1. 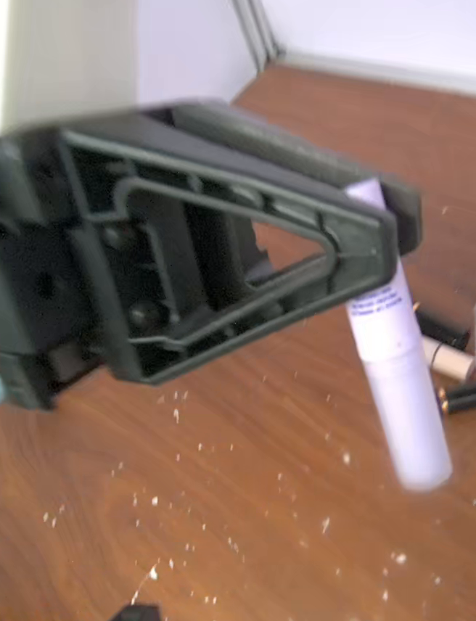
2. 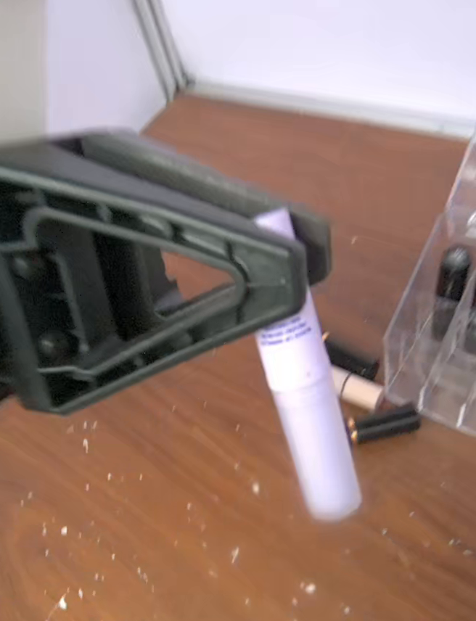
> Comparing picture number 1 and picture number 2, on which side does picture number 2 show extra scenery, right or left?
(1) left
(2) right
(2)
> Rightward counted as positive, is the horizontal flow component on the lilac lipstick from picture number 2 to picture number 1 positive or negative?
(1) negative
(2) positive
(2)
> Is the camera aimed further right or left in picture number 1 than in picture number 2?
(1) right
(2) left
(2)
